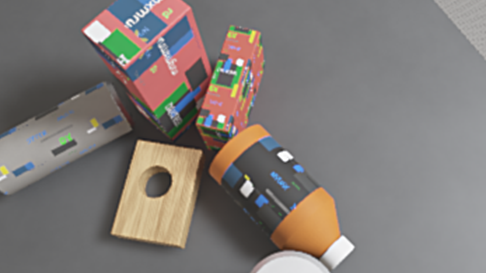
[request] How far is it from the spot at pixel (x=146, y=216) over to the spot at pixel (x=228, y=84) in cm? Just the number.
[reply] 14.0
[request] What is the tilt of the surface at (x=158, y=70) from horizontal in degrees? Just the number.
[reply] 90
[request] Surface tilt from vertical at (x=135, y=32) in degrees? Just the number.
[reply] 90
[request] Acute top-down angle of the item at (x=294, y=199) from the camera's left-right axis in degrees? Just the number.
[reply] 48
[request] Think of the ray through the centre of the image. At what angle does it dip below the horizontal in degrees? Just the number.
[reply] 70
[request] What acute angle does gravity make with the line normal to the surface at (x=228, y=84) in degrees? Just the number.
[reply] 0
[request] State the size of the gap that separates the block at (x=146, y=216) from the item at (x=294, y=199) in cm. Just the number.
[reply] 1.5
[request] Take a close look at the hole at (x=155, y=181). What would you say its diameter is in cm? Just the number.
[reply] 3.1
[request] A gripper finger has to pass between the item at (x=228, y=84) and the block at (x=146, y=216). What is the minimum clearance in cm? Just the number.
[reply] 0.8
